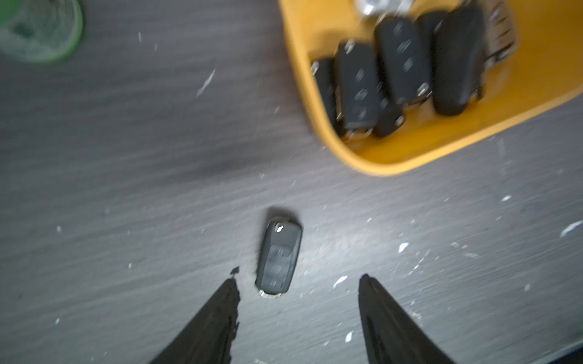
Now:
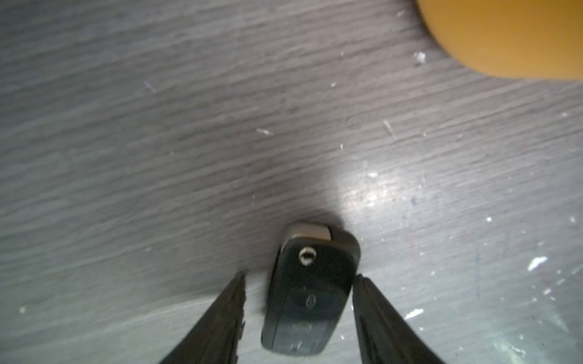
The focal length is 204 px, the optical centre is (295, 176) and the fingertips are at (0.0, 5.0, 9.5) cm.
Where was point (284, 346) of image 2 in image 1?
[266, 284]
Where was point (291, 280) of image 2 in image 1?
[271, 241]
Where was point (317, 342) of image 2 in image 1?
[284, 281]
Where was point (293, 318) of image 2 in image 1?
[272, 263]
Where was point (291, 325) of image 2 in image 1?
[271, 267]
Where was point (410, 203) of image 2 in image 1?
[327, 209]
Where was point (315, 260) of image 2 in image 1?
[282, 229]
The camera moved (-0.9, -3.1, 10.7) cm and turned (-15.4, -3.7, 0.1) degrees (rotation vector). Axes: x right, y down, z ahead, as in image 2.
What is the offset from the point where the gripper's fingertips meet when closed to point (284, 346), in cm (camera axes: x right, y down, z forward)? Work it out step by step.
Match in image 1: (266, 284)
Lens distortion: small
Without the rotation = (266, 284) rotated by (15.4, 3.7, -0.1) degrees = (282, 221)
Shift in y = 221 − 346 = -125 px
Pixels from centre = 221 − 176 = 45 px
Depth = (focal length × move down − pixels from centre × move ahead) / shift = (204 × (-3.1) − 45 × 10.7) / (-125) = (-632.4 − 481.5) / (-125) = -1113.9 / (-125) = 8.9 cm
Right of the camera ≈ -0.5 cm
Down from the camera ≈ 7.0 cm
Offset = (right, down, depth) − fingertips = (-0.5, 7.0, 8.9) − (0.0, 5.0, 9.5) = (-0.5, 2.0, -0.6) cm
Between the fingers? maybe
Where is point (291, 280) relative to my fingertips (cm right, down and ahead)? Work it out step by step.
Match in image 1: (271, 241)
Lens distortion: small
Without the rotation = (271, 241) rotated by (15.4, 3.7, -0.1) degrees = (285, 184)
Shift in y = 184 − 280 = -96 px
Pixels from centre = 184 − 176 = 8 px
Depth = (focal length × move down − pixels from centre × move ahead) / shift = (204 × (-3.1) − 8 × 10.7) / (-96) = (-632.4 − 85.6) / (-96) = -718 / (-96) = 7.5 cm
Right of the camera ≈ -0.1 cm
Down from the camera ≈ 3.6 cm
Offset = (right, down, depth) − fingertips = (-0.1, 3.6, 7.5) − (0.0, 5.0, 9.5) = (-0.1, -1.4, -2.0) cm
Between the fingers? no
